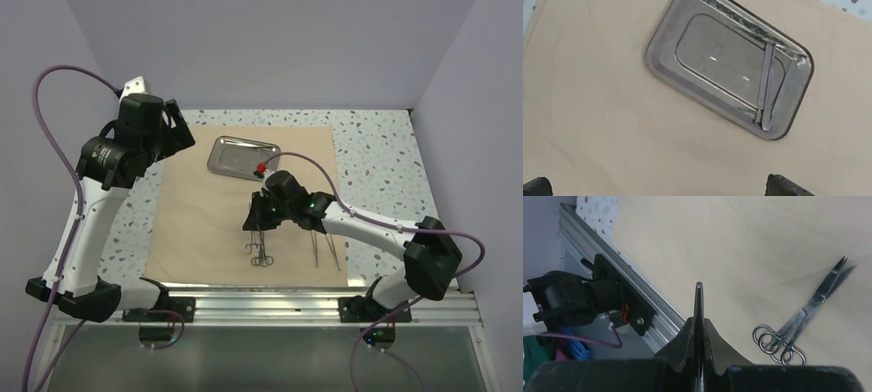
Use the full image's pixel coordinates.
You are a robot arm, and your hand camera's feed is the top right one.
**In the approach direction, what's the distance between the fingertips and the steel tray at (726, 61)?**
35.6 cm

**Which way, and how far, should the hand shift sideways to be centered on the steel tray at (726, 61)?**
right by 8.0 cm

